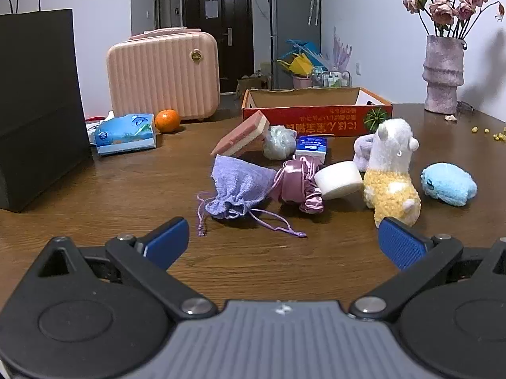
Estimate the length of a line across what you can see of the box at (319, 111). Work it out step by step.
Real size: about 32.7 cm
Endpoints: (242, 111), (392, 111)
Size in pixels = 392 - 242 = 150 px
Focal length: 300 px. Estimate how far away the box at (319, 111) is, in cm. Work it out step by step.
Depth = focal length * real size / size in pixels = 300 * 32.7 / 150 = 65.4 cm
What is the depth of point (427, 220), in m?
0.343
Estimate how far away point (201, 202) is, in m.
0.404
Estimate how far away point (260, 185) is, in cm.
39.7
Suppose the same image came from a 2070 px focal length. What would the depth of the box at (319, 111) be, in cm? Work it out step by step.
Depth = focal length * real size / size in pixels = 2070 * 32.7 / 150 = 451.3 cm
